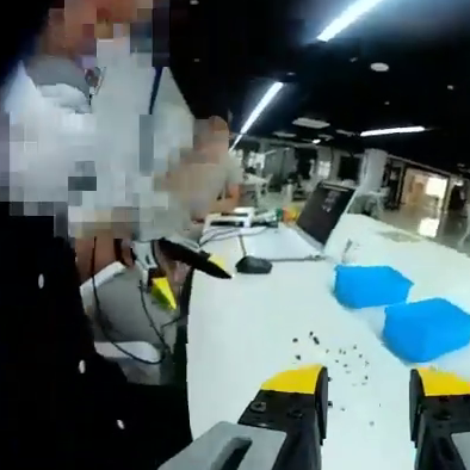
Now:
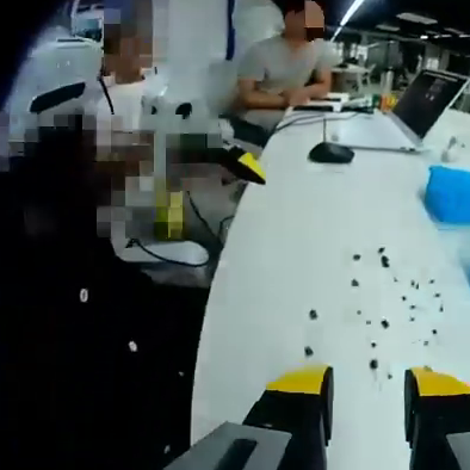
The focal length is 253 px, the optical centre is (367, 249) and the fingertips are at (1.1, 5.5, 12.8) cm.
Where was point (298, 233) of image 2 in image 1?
[244, 328]
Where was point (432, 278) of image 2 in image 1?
[354, 345]
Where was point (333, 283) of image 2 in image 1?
[280, 360]
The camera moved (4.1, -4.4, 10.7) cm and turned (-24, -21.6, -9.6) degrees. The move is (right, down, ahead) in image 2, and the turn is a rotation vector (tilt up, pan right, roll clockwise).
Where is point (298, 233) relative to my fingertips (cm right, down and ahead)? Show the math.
Match in image 1: (244, 328)
Lens distortion: too large to triangulate
Estimated depth ≈ 34.1 cm
Right of the camera ≈ -9.6 cm
Down from the camera ≈ -2.3 cm
Offset = (right, down, depth) - fingertips = (-9.6, -2.3, 34.1) - (1.1, 5.5, 12.8) = (-10.7, -7.8, 21.3) cm
Between the fingers? no
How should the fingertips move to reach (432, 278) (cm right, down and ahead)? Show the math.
Match in image 1: (354, 345)
Lens distortion: too large to triangulate
Estimated depth ≈ 31.3 cm
Right of the camera ≈ 8.2 cm
Down from the camera ≈ 3.7 cm
Offset = (right, down, depth) - fingertips = (8.2, 3.7, 31.3) - (1.1, 5.5, 12.8) = (7.1, -1.8, 18.5) cm
Between the fingers? no
